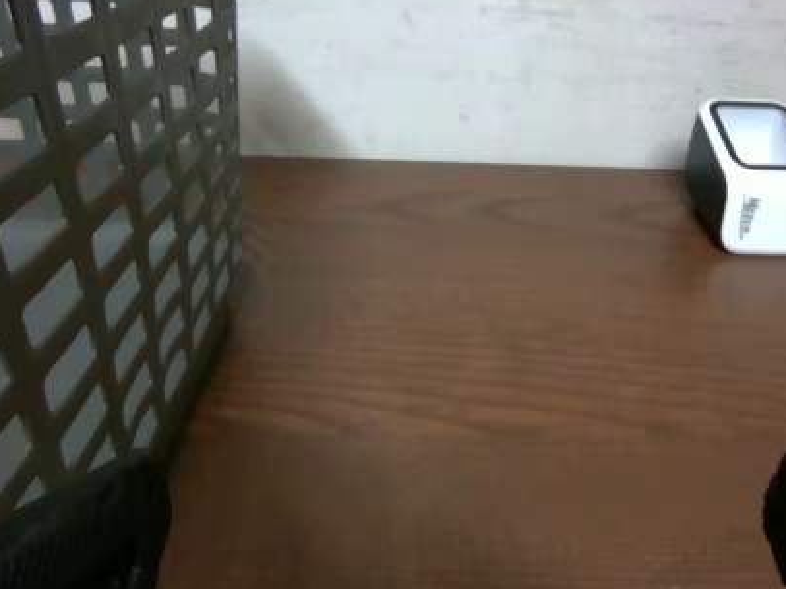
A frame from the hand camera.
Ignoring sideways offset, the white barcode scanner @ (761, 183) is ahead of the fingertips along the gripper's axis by 14.8 inches.
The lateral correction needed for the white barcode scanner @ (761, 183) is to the right.
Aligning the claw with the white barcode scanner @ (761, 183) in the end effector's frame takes 8.7 inches to the right and 3.1 inches down.
